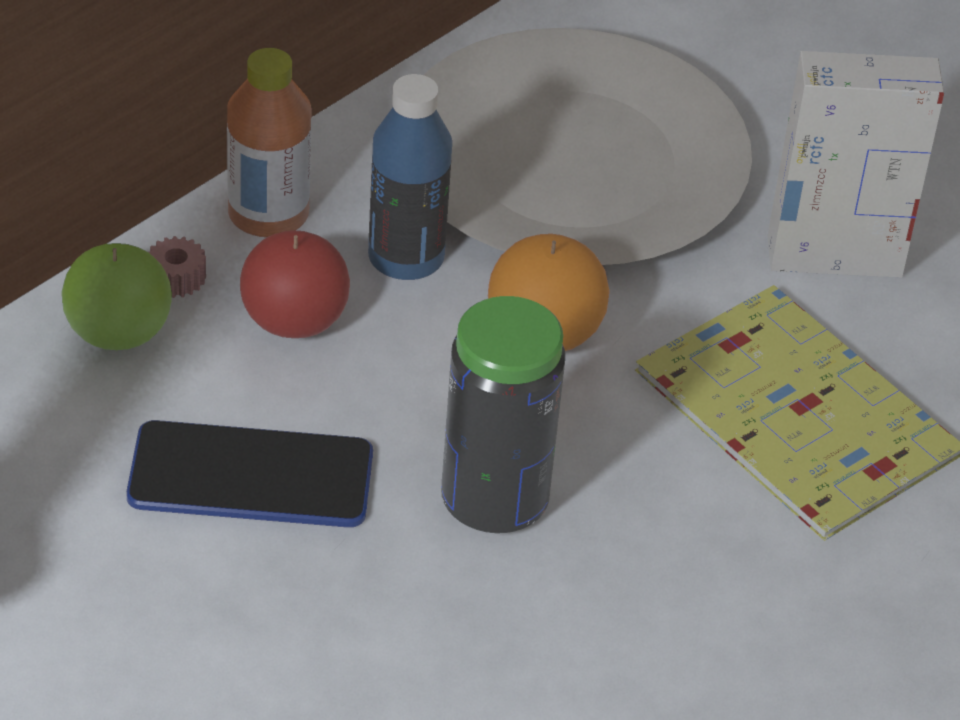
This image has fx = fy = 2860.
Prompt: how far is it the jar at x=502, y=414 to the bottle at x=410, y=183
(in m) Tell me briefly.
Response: Straight line: 0.24 m.

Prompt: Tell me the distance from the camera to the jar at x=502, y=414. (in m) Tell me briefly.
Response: Approximately 1.75 m.

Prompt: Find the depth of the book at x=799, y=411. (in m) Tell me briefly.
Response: The depth is 1.91 m.

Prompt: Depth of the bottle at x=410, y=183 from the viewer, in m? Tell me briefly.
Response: Depth: 1.92 m.

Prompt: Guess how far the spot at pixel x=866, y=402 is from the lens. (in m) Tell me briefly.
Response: Depth: 1.92 m.

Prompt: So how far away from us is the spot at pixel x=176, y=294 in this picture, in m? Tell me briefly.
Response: 1.96 m, roughly.

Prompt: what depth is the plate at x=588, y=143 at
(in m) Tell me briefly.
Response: 2.09 m or so.

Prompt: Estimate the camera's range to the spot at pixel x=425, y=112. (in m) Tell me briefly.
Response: The spot at pixel x=425, y=112 sits about 1.90 m away.

